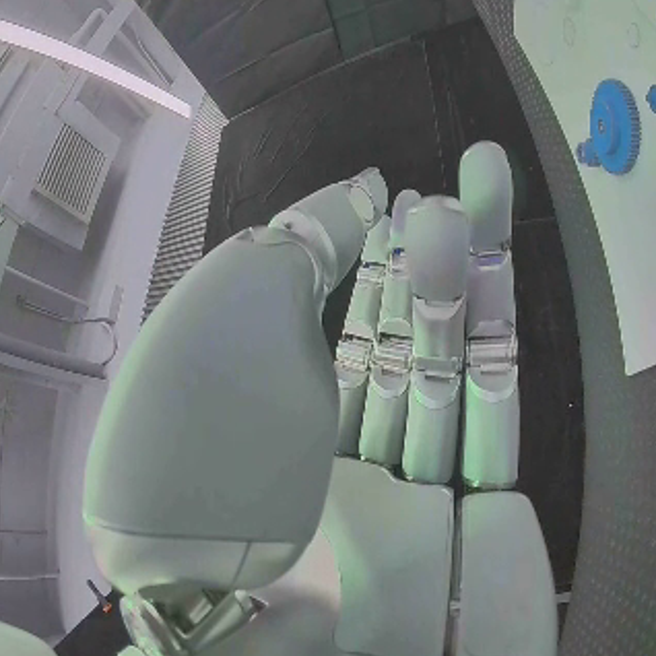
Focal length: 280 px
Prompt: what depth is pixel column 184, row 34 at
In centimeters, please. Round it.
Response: ~92 cm

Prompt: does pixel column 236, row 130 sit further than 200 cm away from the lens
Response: No

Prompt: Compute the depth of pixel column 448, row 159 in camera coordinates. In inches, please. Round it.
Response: ~30 in

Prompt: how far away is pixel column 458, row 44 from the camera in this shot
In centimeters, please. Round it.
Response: ~82 cm

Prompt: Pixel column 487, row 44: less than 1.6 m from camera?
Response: Yes

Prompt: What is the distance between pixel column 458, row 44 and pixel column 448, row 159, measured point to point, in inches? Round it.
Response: ~20 in

